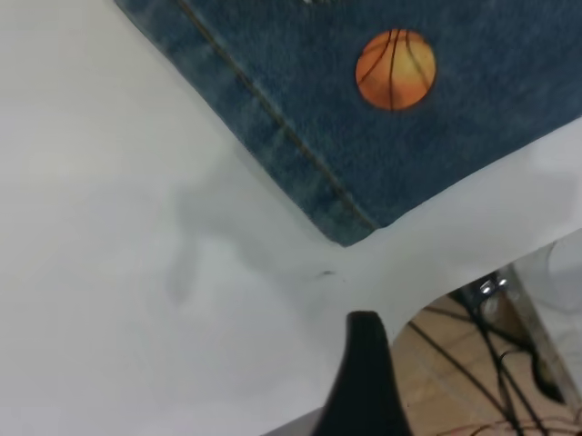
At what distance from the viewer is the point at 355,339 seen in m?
0.111

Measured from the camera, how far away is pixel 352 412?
3.39 inches

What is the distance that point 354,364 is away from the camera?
10.1 cm

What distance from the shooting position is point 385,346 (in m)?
0.106

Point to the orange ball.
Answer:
[394,70]
